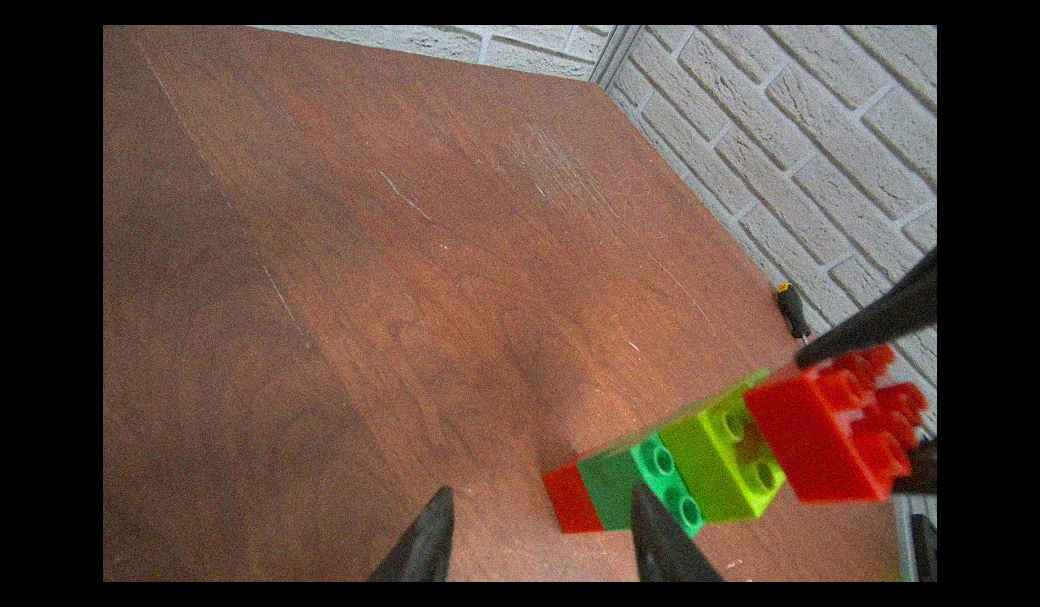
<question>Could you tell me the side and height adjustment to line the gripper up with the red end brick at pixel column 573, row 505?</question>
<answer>Translate 14 mm right and 69 mm down.</answer>
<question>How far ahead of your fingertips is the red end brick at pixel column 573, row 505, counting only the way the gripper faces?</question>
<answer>That'd be 43 mm.</answer>
